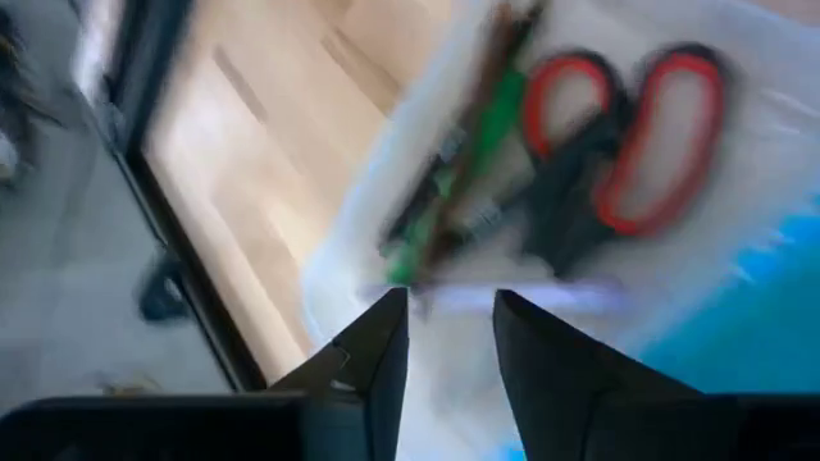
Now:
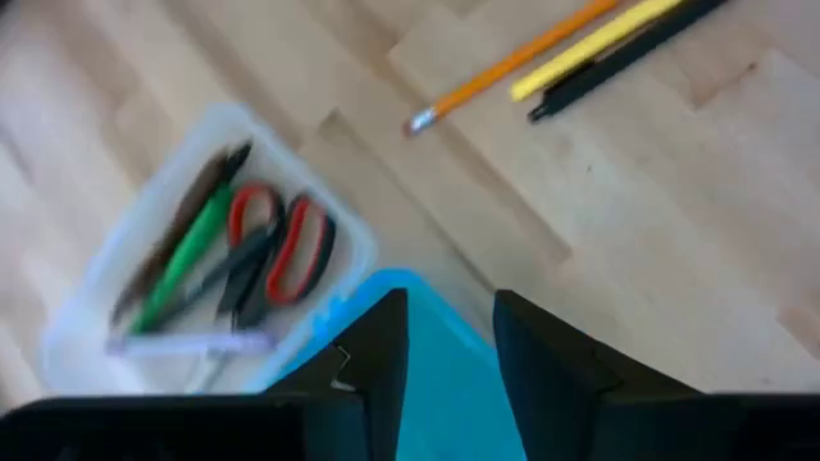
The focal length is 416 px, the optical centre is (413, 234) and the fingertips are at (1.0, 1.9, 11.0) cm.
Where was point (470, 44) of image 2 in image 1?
out of view
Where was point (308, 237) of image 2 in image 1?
[668, 123]
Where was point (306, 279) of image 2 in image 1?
[669, 194]
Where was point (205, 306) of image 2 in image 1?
[506, 239]
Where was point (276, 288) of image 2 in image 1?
[609, 215]
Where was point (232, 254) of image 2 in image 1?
[537, 166]
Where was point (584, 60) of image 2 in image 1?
out of view
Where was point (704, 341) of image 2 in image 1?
out of view
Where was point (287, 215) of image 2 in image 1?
[629, 93]
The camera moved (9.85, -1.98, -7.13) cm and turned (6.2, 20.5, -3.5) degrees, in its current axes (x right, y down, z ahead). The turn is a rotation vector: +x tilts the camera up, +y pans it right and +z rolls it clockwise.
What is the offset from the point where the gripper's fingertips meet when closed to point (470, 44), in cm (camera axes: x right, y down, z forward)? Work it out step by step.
In image 1: out of view, so can't triangulate
Depth ≈ 23.1 cm
Right of the camera = (x - centre x) · depth / focal length = (470 - 413) · 23.1 / 416 = 3.2 cm
Down from the camera = (y - centre y) · depth / focal length = (44 - 234) · 23.1 / 416 = -10.6 cm
Offset = (right, down, depth) - fingertips = (3.2, -10.6, 23.1) - (1.0, 1.9, 11.0) = (2.2, -12.5, 12.1) cm
If I closed now, would that point be between the fingertips? no
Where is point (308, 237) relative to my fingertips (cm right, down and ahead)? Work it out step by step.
In image 1: (668, 123)
Lens distortion: small
With the camera's turn undone = (668, 123) rotated by (-6.2, -20.5, 3.5) degrees = (495, 191)
Parallax in x = 495 - 308 = 187 px
Pixels from centre = 495 - 413 = 82 px
Depth = (focal length · move right - pixels from centre · move ahead) / parallax = (416 · 9.85 - 82 · (-7.13)) / 187 = (4097.6 - (-584.66)) / 187 = 4682.26 / 187 = 25.0 cm
Right of the camera = (x - centre x) · depth / focal length = (308 - 413) · 25.0 / 416 = -6.3 cm
Down from the camera = (y - centre y) · depth / focal length = (237 - 234) · 25.0 / 416 = 0.2 cm
Offset = (right, down, depth) - fingertips = (-6.3, 0.2, 25.0) - (1.0, 1.9, 11.0) = (-7.3, -1.7, 14.0) cm
If I closed now, would that point be between the fingertips? no
